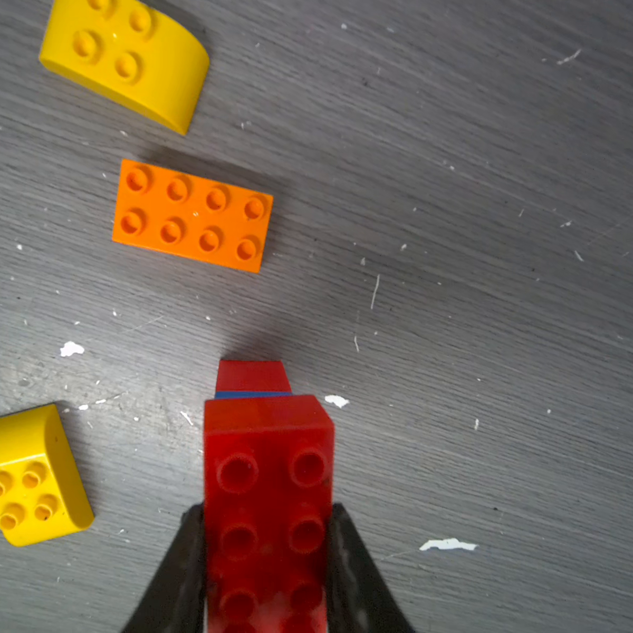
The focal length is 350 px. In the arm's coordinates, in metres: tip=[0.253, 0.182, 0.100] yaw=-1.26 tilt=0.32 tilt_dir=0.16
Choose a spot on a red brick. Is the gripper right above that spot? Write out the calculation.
Red brick: at (267, 437)
Spot straight below the gripper: (272, 521)
Gap right in the image ≈ -0.002 m
Gap up in the image ≈ 0.028 m
Image right, in the arm's axes = (cos(yaw), sin(yaw)) = (cos(-1.26), sin(-1.26)) = (0.306, -0.952)
Image up, in the arm's axes = (-sin(yaw), cos(yaw)) = (0.952, 0.306)
Move = gap right · image right + gap up · image up = -0.002 · (0.306, -0.952) + 0.028 · (0.952, 0.306) = (0.026, 0.010) m
New position = tip + move = (0.253, 0.182) + (0.026, 0.010) = (0.279, 0.192) m
Length of the move = √(0.026² + 0.010²) = 0.028 m
Lined up (within 0.02 m)? 0.028 ≥ 0.02, so no
